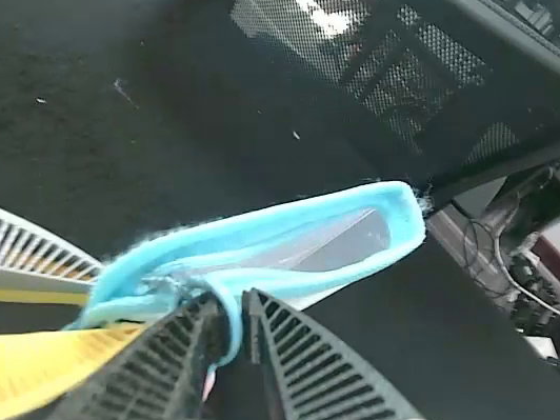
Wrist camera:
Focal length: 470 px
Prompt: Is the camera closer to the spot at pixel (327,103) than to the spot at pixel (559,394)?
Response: Nope

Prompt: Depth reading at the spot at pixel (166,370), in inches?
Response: Approximately 3.8 inches

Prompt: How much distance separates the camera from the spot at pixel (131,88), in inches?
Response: Approximately 16.6 inches

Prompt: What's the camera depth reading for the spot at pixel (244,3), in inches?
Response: Approximately 21.3 inches

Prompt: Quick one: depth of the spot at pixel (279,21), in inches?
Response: Approximately 20.7 inches

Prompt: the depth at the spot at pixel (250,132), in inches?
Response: Approximately 17.6 inches

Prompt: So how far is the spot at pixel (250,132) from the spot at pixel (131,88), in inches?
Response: Approximately 4.3 inches

